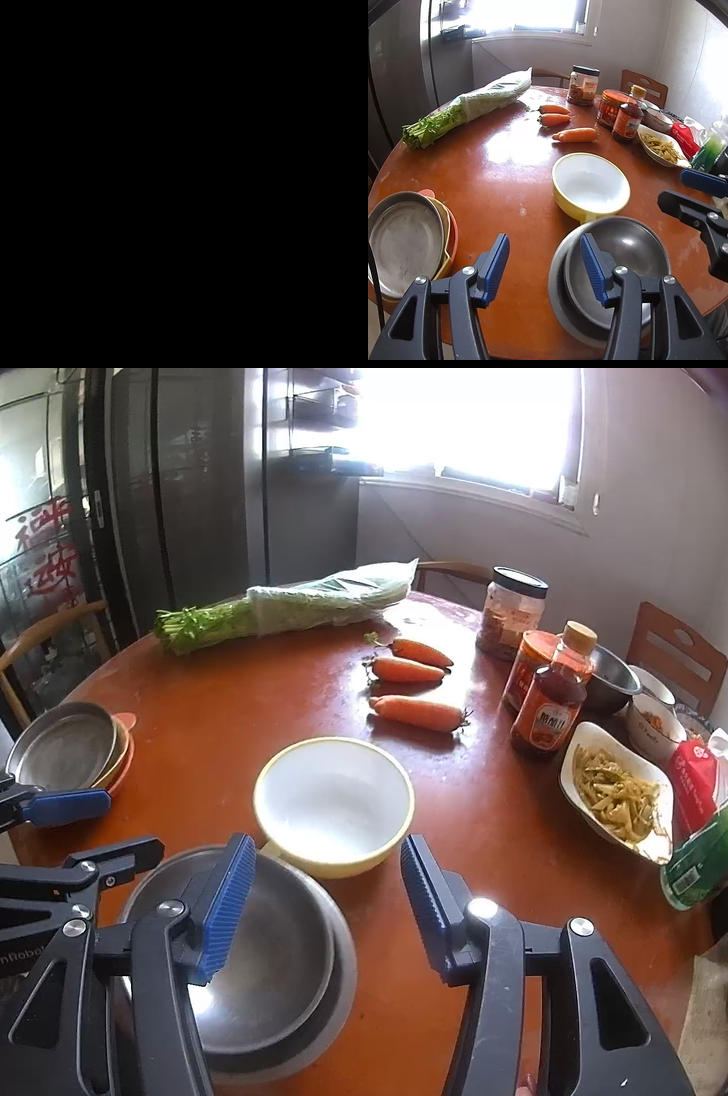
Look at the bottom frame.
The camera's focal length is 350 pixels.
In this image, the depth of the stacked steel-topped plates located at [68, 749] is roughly 0.256 m.
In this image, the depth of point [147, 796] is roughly 0.267 m.
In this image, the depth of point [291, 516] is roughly 0.946 m.
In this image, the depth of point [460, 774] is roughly 0.329 m.
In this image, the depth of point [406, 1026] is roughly 0.158 m.
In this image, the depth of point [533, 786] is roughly 0.326 m.
